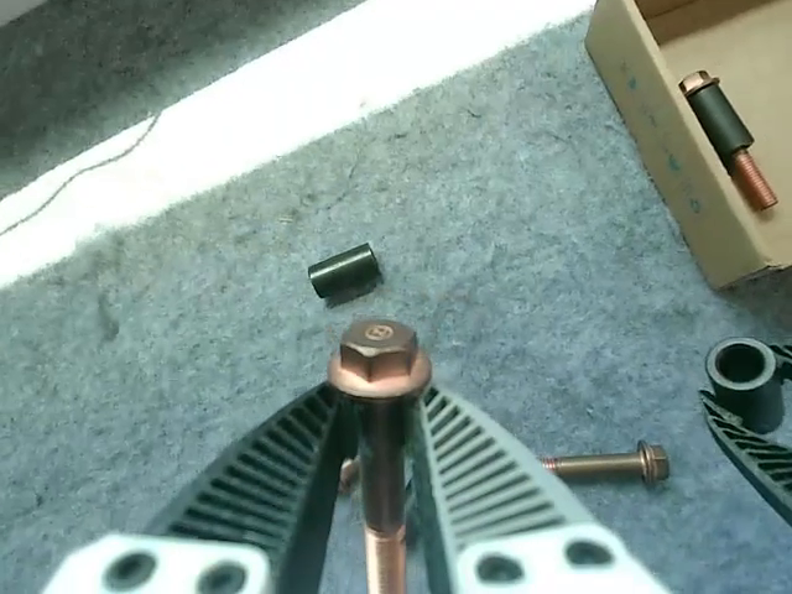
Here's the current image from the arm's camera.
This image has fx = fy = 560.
Prompt: How wide must the gripper open to fit around the loose black sleeve?
A: 4 centimetres B: 2 centimetres
Response: B

Prompt: Could you tell me how long the loose black sleeve is in the real world?
A: 3 centimetres B: 7 centimetres C: 2 centimetres
Response: A

Prompt: If I drew a straight line from the loose black sleeve at (342, 270) to the copper bolt at (378, 361), how long would it be?
A: 30 centimetres B: 18 centimetres
Response: B

Prompt: Camera distance of the copper bolt?
A: 11 centimetres B: 21 centimetres C: 41 centimetres
Response: A

